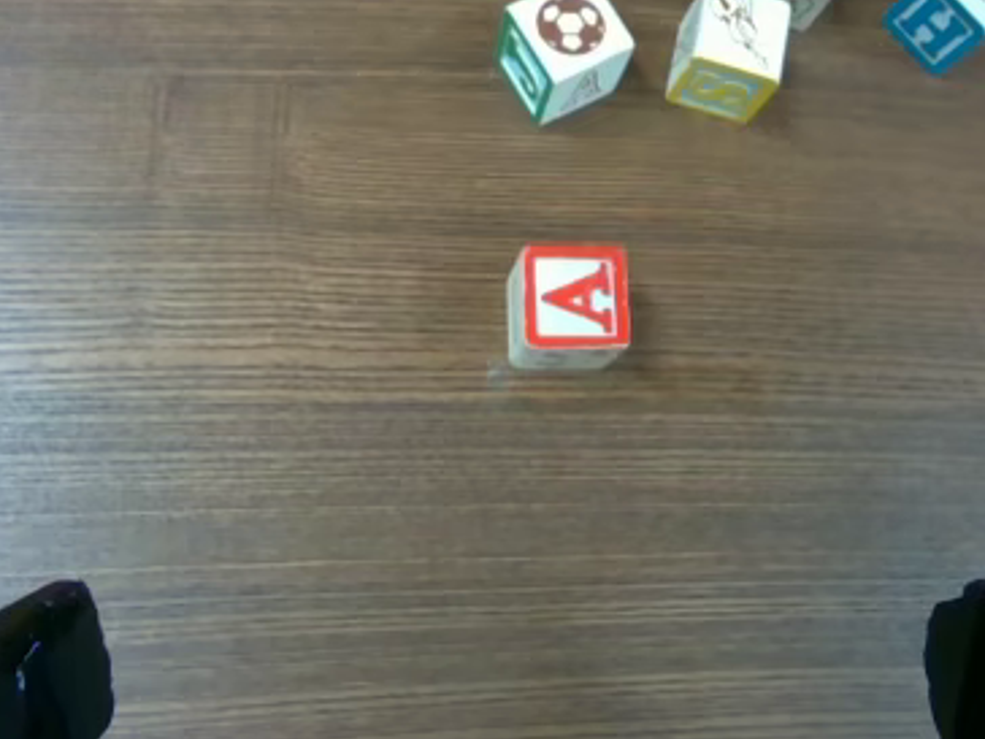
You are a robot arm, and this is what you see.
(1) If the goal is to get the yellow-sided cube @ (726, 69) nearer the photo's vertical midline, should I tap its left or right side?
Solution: Right.
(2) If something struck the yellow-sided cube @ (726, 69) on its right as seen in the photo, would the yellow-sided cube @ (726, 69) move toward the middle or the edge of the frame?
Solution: The middle.
